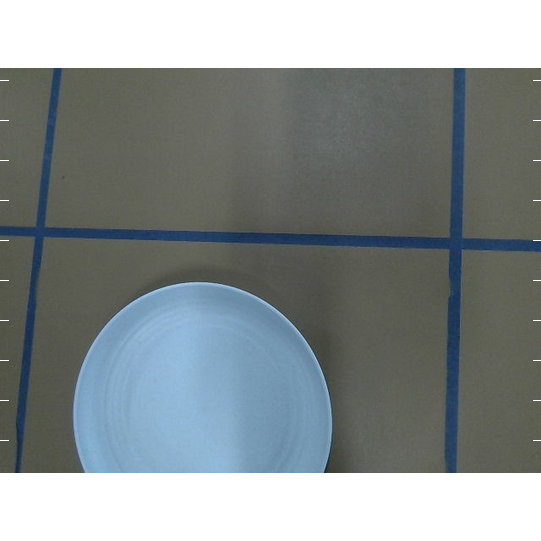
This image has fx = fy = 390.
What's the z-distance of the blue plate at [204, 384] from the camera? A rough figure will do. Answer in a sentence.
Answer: From the look of it, the blue plate at [204, 384] is 364 millimetres from the camera.
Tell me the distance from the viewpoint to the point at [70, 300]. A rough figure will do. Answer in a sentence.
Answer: The depth of the point at [70, 300] is 394 millimetres.
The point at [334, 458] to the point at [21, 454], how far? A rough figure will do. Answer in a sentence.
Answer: The point at [334, 458] and the point at [21, 454] are 311 millimetres apart.
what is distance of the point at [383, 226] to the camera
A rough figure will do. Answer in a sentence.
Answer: Relative to the camera, the point at [383, 226] sits at a depth of 354 millimetres.
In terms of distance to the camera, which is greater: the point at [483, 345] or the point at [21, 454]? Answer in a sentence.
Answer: Between the point at [483, 345] and the point at [21, 454], the more distant from the lens is the point at [21, 454].
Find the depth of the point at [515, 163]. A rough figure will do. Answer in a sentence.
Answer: The point at [515, 163] has a depth from the camera of 341 millimetres.
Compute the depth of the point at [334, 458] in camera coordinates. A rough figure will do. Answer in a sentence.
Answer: The estimated depth of the point at [334, 458] from the camera is 345 millimetres.
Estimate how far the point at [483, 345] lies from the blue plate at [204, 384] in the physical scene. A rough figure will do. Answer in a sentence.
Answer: The blue plate at [204, 384] and the point at [483, 345] are 250 millimetres apart.
